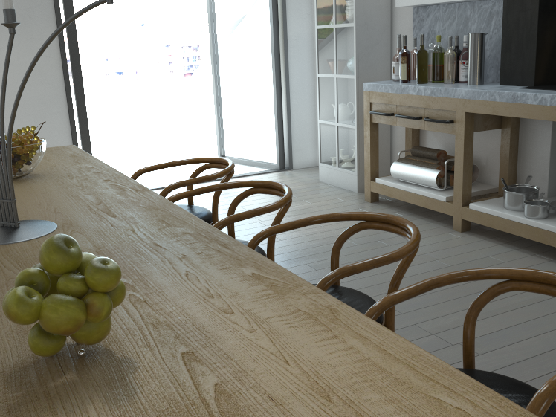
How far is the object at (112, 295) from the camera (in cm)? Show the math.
Edges: (90, 292), (123, 282)
Actual size ≈ 6.1 cm
Size in pixels = √((123 − 90)² + (292 − 282)²) = 34 px
Focal length ≈ 660 px
Depth = focal length × actual size ÷ size in pixels = 660 × 6.1 ÷ 34 = 118.4 cm
